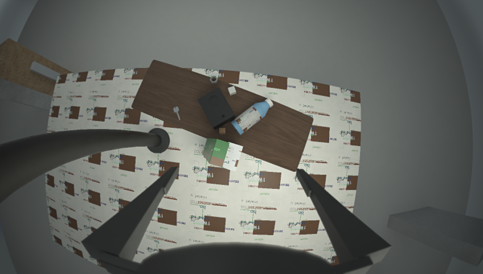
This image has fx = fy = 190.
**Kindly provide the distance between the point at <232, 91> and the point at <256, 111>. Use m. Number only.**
0.11

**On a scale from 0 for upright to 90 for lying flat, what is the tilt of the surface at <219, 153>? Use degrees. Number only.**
76

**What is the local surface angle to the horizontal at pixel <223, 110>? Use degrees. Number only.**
0

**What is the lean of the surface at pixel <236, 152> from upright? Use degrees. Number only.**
90

